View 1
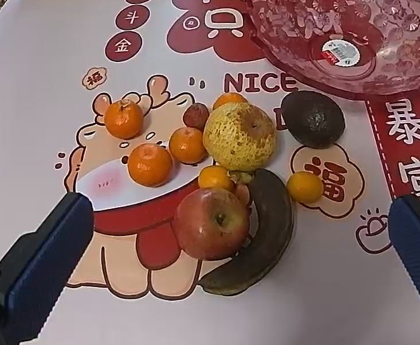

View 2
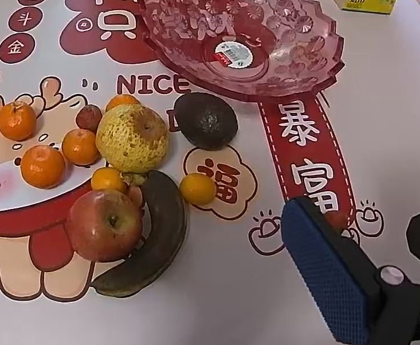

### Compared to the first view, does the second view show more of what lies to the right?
yes

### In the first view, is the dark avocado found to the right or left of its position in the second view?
right

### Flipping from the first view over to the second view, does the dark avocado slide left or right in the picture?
left

